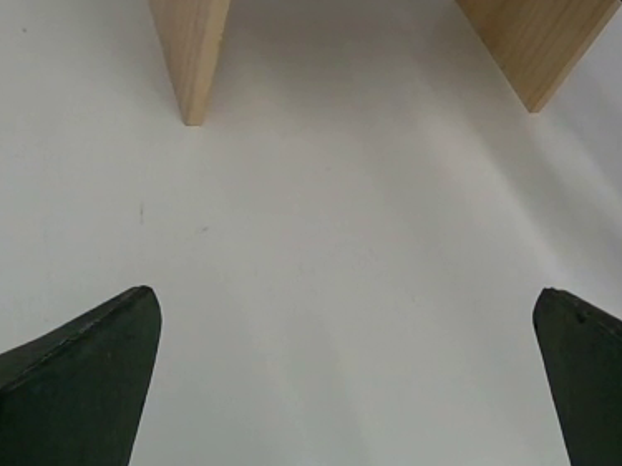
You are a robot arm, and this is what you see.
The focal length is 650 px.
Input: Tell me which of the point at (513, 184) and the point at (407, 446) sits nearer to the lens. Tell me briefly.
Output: The point at (407, 446).
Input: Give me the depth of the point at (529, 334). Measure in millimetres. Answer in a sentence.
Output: I'd say 525 millimetres.
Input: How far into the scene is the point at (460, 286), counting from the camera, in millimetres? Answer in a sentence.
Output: It's roughly 534 millimetres from the lens.
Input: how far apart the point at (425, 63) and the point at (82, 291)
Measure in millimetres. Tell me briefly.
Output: Approximately 441 millimetres.
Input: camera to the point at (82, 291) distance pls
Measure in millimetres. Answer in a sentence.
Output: It's roughly 444 millimetres from the lens.
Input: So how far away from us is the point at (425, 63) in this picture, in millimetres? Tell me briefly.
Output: About 701 millimetres from the camera.
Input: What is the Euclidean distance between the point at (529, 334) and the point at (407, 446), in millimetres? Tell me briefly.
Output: Roughly 156 millimetres.
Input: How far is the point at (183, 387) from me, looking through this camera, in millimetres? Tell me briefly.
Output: About 424 millimetres.
